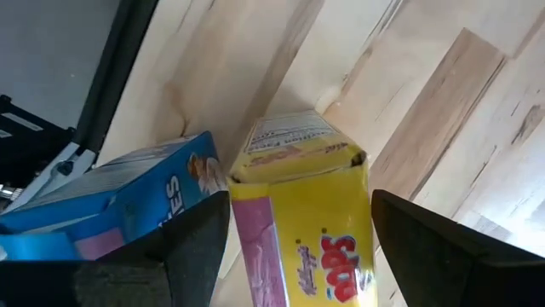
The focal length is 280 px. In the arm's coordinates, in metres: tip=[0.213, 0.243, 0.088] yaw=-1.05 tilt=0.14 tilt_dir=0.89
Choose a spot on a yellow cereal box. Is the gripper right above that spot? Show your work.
Yellow cereal box: at (297, 212)
Spot straight below the gripper: (303, 201)
Gap right in the image ≈ -0.004 m
Gap up in the image ≈ 0.008 m, ignoring height (the point only appears below the landing spot because of the viewpoint)
Image right, in the arm's axes = (cos(yaw), sin(yaw)) = (cos(-1.05), sin(-1.05)) = (0.498, -0.867)
Image up, in the arm's axes = (-sin(yaw), cos(yaw)) = (0.867, 0.498)
Move = gap right × image right + gap up × image up = -0.004 × (0.498, -0.867) + 0.008 × (0.867, 0.498) = (0.005, 0.007) m
Target = tip + move = (0.213, 0.243) + (0.005, 0.007) = (0.218, 0.250) m
Distance to move = √(0.005² + 0.007²) = 0.009 m
Lined up (within 0.02 m)? 0.009 < 0.02, so yes
